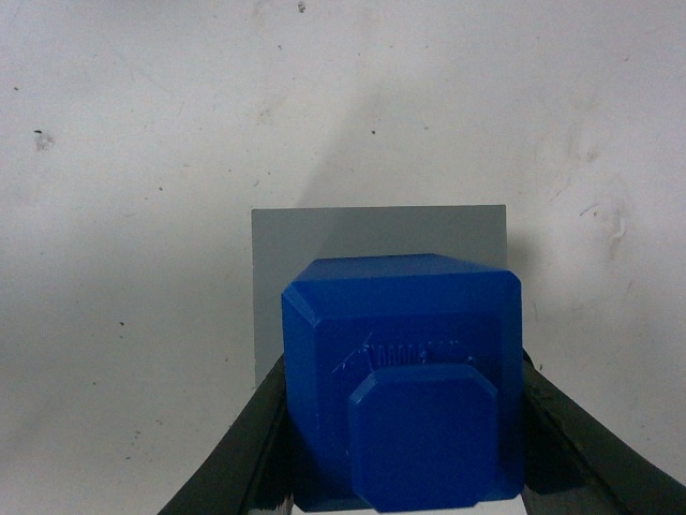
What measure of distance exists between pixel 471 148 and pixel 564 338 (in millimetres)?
115

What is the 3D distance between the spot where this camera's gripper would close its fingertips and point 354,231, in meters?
0.062

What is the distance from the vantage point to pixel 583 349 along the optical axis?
0.762ft

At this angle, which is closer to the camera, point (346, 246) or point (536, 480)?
point (536, 480)

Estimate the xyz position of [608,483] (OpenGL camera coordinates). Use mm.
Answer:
(38, -32, -61)

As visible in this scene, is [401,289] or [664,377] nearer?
[401,289]

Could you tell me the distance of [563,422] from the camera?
7.1cm

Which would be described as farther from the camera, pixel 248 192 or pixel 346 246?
pixel 248 192

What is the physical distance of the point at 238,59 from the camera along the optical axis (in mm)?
227

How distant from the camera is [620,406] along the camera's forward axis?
0.764 ft

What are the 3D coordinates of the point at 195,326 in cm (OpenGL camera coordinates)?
(-7.9, -3.4, -22.7)

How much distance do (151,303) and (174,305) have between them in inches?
0.47

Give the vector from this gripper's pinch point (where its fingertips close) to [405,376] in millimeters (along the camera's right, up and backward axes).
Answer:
(2, 4, 32)

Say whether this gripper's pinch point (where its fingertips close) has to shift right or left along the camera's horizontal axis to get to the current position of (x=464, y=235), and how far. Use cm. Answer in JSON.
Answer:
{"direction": "right", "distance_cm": 3.5}

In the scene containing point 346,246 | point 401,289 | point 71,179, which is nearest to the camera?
point 401,289

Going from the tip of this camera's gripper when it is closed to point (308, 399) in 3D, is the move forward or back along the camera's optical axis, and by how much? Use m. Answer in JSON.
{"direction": "back", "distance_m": 0.026}

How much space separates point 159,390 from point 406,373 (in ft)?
0.651

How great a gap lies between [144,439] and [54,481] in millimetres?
53

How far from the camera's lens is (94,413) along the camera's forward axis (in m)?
0.226

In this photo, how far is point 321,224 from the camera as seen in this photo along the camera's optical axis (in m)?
0.152

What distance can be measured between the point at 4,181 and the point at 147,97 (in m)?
0.088

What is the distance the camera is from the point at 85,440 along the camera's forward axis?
226 millimetres

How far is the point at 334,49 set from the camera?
229mm

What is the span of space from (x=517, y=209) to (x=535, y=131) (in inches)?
1.73

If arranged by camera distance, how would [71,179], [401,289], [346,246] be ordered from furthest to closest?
[71,179], [346,246], [401,289]

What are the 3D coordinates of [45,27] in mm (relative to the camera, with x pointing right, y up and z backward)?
(-159, 125, -225)

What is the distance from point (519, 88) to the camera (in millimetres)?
231
